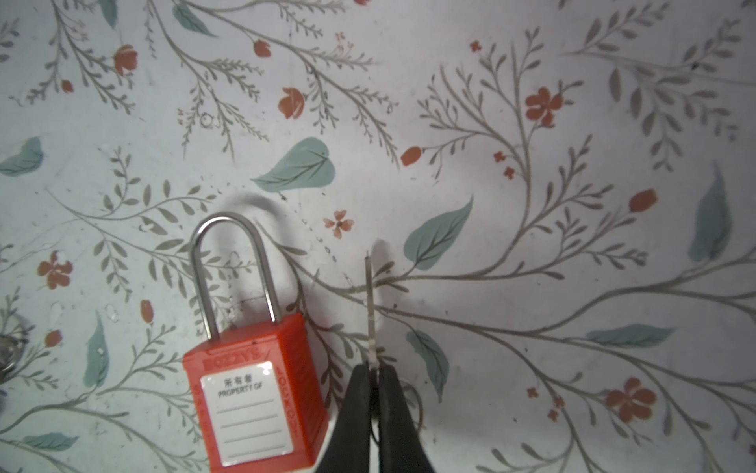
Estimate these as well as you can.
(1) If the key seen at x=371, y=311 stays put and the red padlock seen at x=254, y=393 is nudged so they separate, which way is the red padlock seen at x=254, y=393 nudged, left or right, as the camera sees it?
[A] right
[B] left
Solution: [B]
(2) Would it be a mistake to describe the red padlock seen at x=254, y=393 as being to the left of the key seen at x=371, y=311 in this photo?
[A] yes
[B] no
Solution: [B]
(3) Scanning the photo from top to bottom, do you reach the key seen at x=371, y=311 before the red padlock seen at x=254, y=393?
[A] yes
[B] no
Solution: [A]
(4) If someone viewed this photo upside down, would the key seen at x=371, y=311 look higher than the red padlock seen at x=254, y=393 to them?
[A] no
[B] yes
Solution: [A]
